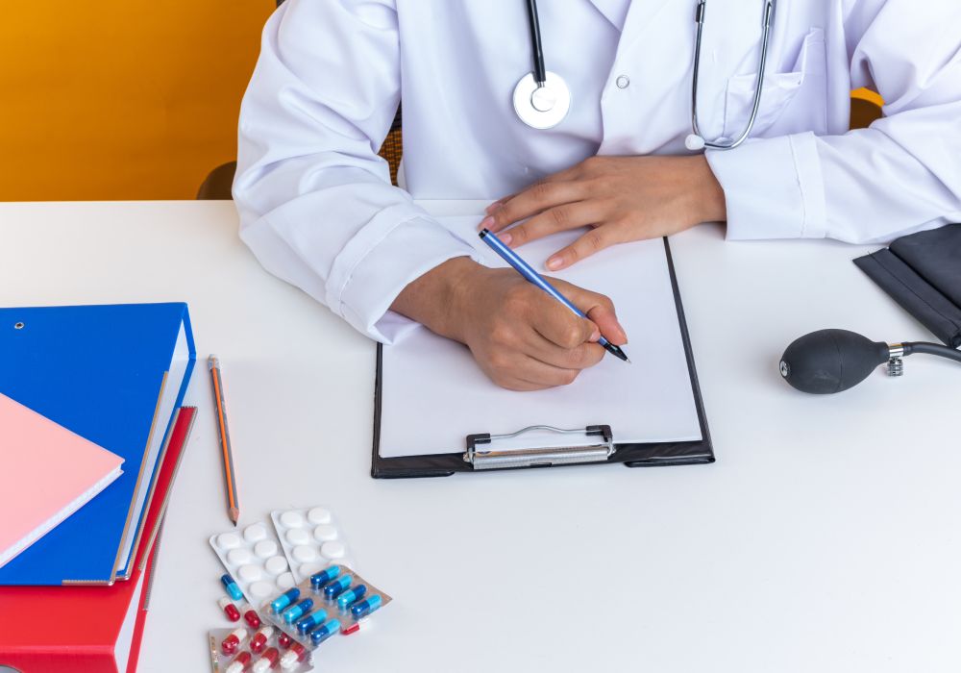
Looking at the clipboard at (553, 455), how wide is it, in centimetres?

Roughly 22.6 cm.

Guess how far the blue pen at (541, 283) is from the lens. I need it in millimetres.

The depth is 1066 mm.

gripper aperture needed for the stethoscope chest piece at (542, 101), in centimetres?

Roughly 4.6 cm.

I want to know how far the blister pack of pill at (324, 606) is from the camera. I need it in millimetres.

913 mm or so.

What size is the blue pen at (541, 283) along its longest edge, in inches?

Somewhere around 5.5 in.

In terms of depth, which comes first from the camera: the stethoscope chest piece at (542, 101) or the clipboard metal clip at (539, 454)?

Going with the clipboard metal clip.

